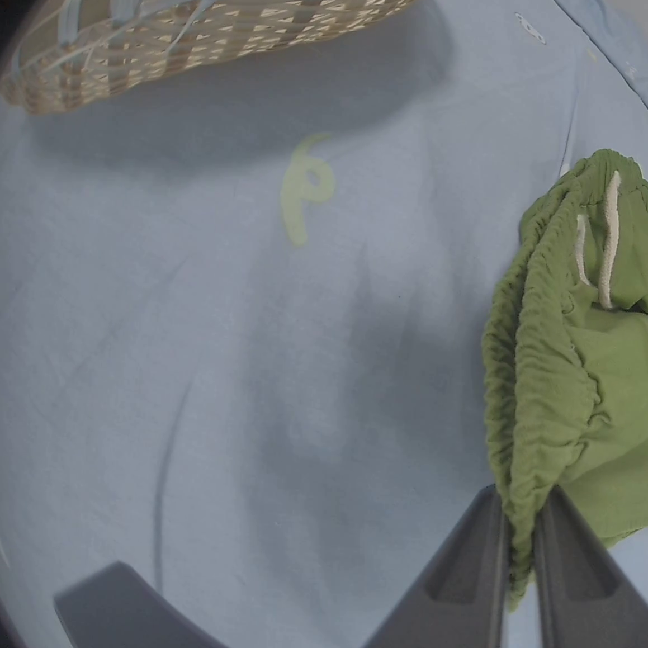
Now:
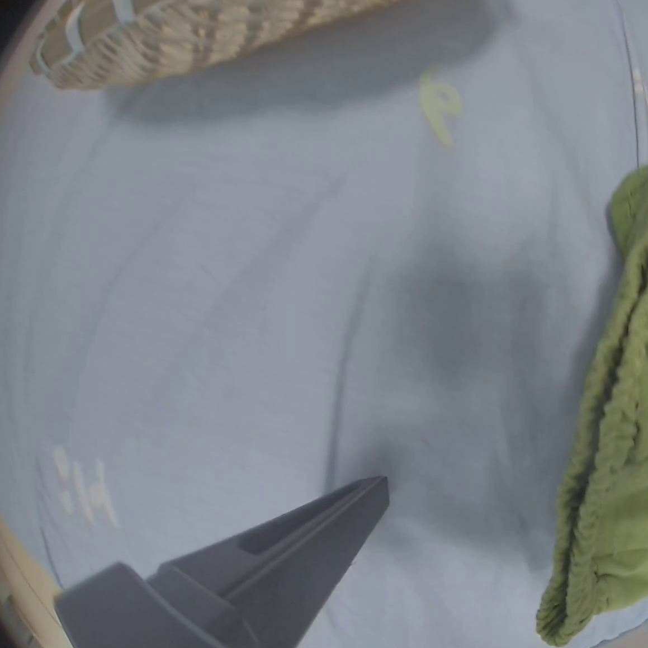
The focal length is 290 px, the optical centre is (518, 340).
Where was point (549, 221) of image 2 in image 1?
[401, 351]
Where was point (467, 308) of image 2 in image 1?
[281, 454]
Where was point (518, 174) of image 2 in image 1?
[375, 288]
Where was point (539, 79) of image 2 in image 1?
[444, 164]
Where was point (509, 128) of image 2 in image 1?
[381, 226]
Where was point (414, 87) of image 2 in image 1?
[284, 158]
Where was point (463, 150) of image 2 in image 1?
[314, 252]
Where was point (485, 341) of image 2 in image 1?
[299, 491]
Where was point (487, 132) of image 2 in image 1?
[352, 230]
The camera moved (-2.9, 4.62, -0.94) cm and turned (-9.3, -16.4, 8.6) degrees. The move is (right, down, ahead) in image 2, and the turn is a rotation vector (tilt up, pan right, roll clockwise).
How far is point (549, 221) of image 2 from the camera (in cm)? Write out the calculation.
Same point in image 1: (401, 351)
Lens distortion: small
With the camera's turn undone = (401, 351) rotated by (9.3, 16.4, -8.6) degrees = (489, 315)
Parallax in y = 315 - 221 = 94 px
Pixels from centre = 315 - 340 = -25 px
Depth = (focal length * move down - pixels from centre * move ahead) / parallax = (290 * 4.62 - (-25) * (-0.94)) / 94 = (1339.8 - 23.5) / 94 = 1316.3 / 94 = 14.0 cm
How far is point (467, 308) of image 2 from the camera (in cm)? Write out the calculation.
Same point in image 1: (281, 454)
Lens distortion: too large to triangulate
Depth ~ 11.1 cm
